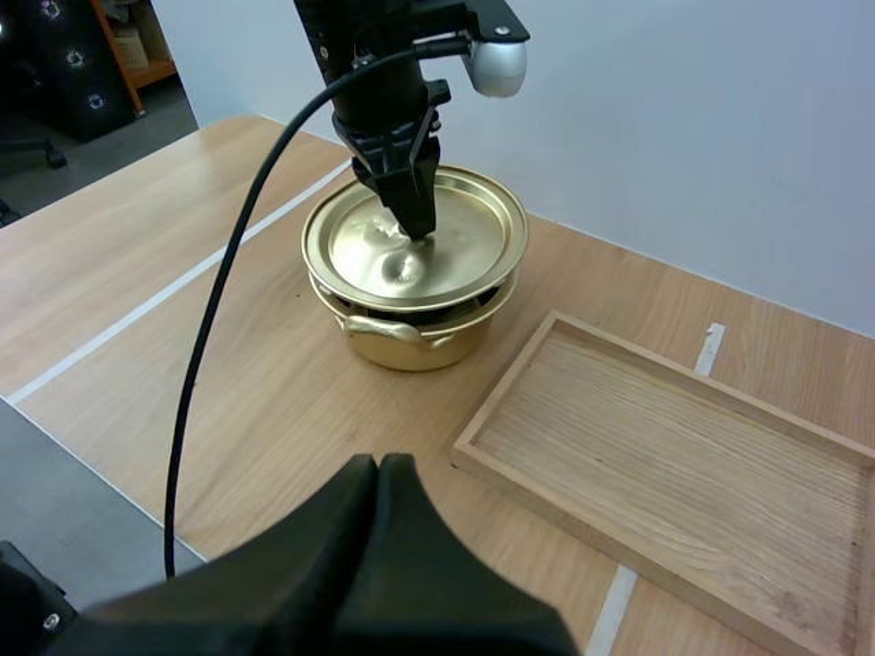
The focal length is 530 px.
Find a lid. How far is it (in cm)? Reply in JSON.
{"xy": [360, 256], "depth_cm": 39.1}
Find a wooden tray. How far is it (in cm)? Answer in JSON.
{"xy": [733, 502], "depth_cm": 35.3}
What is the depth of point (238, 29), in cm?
63.8
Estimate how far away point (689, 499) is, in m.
0.35
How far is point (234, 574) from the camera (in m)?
0.06
